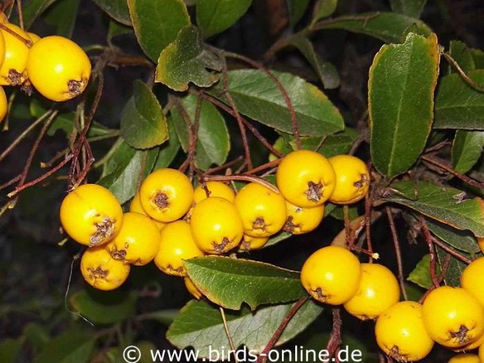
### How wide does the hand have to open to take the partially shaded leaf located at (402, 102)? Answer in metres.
0.009 m.

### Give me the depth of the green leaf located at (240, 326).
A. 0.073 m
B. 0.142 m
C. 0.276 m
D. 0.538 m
B.

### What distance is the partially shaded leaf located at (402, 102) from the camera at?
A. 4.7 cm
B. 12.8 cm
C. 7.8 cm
B.

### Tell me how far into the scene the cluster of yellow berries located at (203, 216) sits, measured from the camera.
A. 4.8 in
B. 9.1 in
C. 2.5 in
A.

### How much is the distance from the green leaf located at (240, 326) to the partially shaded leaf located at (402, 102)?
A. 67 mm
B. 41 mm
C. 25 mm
B.

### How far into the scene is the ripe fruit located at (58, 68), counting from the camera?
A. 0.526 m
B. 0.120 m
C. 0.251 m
B.

